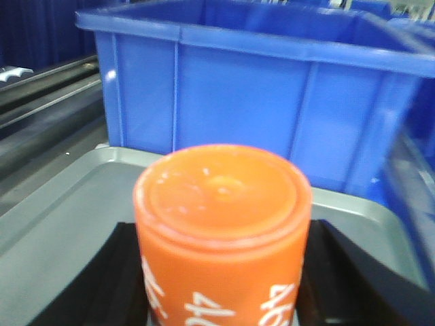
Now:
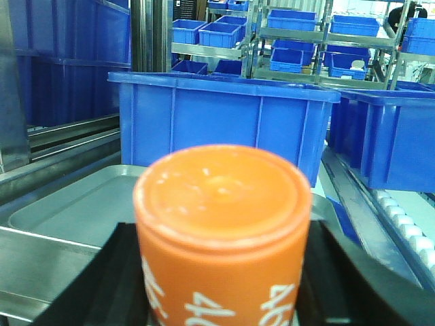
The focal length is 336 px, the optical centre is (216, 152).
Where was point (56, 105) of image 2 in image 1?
[31, 42]
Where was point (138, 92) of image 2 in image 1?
[123, 44]
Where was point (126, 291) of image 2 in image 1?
on the gripper
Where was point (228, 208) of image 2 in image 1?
moved
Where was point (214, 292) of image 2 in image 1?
moved
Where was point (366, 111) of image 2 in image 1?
out of view
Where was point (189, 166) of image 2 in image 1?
moved
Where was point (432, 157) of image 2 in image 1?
out of view
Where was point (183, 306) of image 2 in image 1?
moved
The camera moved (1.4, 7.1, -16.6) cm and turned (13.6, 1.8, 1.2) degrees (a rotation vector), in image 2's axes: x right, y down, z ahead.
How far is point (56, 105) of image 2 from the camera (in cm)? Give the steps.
Same point in image 1: (31, 42)
Lens distortion: small
With the camera's turn undone = (31, 42) rotated by (-13.6, -1.8, -1.2) degrees = (25, 128)
Shift in x = 25 - 56 = -31 px
Pixels from centre = 25 - 216 = -191 px
Depth = (focal length × move right - pixels from centre × move ahead) / shift = (336 × 1.4 - (-191) × (-16.6)) / (-31) = (470.4 - 3170.6) / (-31) = -2700.2 / (-31) = 87.1 cm
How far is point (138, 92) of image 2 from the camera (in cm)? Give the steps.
Same point in image 1: (123, 44)
Lens distortion: small
With the camera's turn undone = (123, 44) rotated by (-13.6, -1.8, -1.2) degrees = (115, 129)
Shift in y = 129 - 92 = 37 px
Pixels from centre = 129 - 152 = -23 px
Depth = (focal length × move down - pixels from centre × move ahead) / shift = (336 × 7.1 - (-23) × (-16.6)) / 37 = (2385.6 - 381.8) / 37 = 2003.8 / 37 = 54.2 cm
